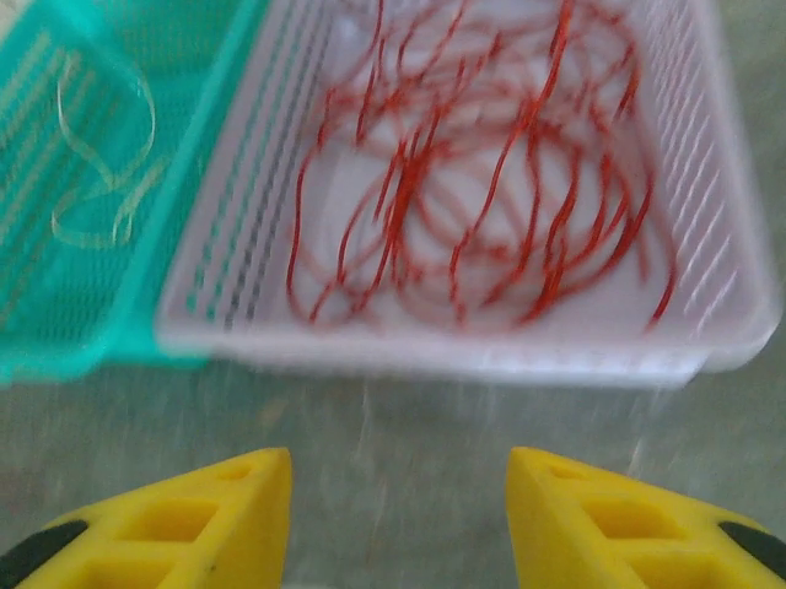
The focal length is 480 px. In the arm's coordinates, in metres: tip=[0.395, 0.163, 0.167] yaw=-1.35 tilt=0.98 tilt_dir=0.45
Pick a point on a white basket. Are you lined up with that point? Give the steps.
White basket: at (225, 307)
Spot straight below the gripper: (507, 515)
Gap right in the image ≈ -0.141 m
Gap up in the image ≈ 0.107 m
Image right, in the arm's axes = (cos(yaw), sin(yaw)) = (cos(-1.35), sin(-1.35)) = (0.219, -0.976)
Image up, in the arm's axes = (-sin(yaw), cos(yaw)) = (0.976, 0.219)
Move = gap right × image right + gap up × image up = -0.141 × (0.219, -0.976) + 0.107 × (0.976, 0.219) = (0.074, 0.161) m
Target = tip + move = (0.395, 0.163) + (0.074, 0.161) = (0.469, 0.324) m
Length of the move = √(0.074² + 0.161²) = 0.177 m
Lined up (within 0.02 m)? 0.177 ≥ 0.02, so no
